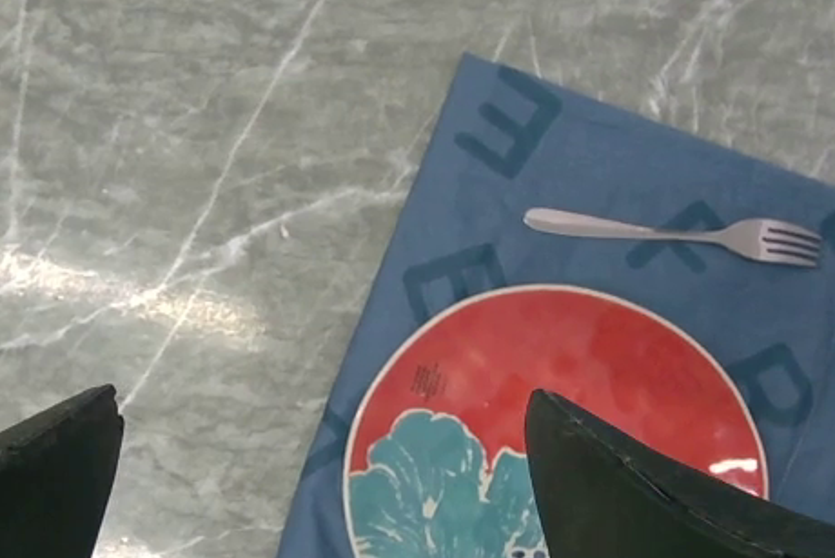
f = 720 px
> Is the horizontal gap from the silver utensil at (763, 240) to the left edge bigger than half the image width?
yes
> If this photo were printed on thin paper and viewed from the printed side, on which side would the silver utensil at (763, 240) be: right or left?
right
